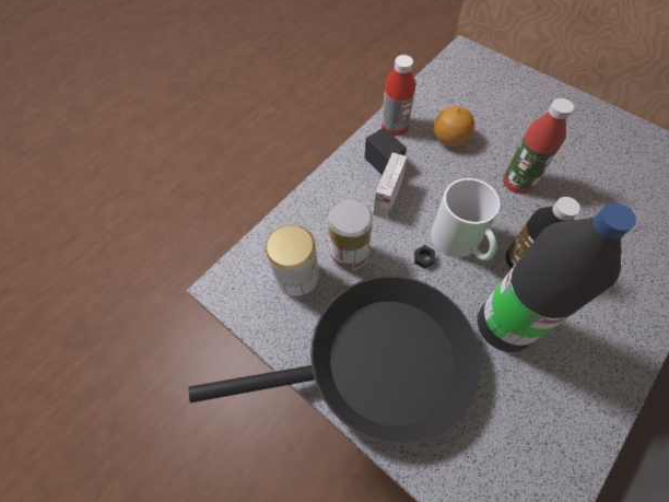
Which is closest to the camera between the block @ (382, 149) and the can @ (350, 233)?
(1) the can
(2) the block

(1) the can

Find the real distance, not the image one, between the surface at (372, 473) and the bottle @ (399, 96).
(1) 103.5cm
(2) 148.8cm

(1) 103.5cm

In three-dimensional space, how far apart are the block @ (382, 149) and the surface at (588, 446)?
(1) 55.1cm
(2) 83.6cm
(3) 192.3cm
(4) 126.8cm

(1) 55.1cm

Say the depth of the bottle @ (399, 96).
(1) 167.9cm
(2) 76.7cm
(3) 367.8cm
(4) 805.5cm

(2) 76.7cm

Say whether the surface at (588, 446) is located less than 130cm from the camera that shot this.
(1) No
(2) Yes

(2) Yes

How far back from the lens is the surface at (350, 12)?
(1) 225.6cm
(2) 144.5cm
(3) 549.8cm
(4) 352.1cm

(1) 225.6cm

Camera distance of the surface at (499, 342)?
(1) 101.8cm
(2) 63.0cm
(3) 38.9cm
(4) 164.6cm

(2) 63.0cm

